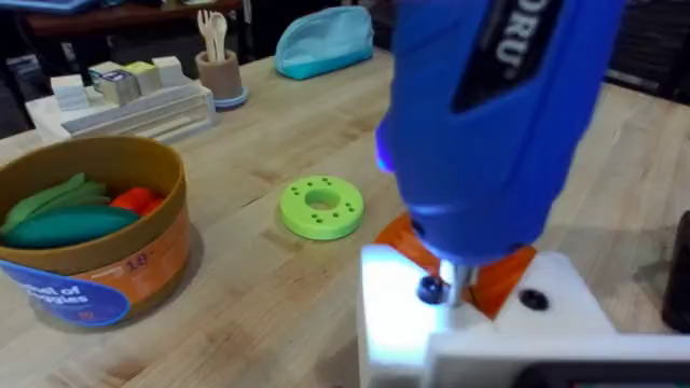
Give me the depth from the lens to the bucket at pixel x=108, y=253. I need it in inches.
~10.0 in
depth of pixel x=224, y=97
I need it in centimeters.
~58.1 cm
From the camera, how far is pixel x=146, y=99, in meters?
~0.492 m
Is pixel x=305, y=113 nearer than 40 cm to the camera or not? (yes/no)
no
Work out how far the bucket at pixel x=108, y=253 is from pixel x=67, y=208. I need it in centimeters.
~4.8 cm
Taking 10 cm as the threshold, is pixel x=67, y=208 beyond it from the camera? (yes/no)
yes
